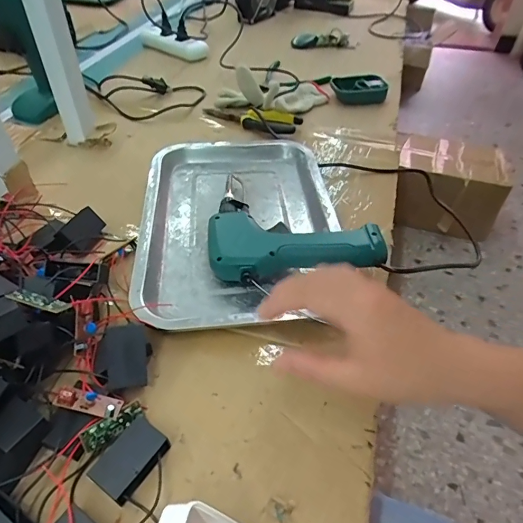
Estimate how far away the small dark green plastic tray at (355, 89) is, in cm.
69.9
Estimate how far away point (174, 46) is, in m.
0.822
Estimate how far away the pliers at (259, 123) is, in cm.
62.1
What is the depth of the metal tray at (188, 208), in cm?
46.0
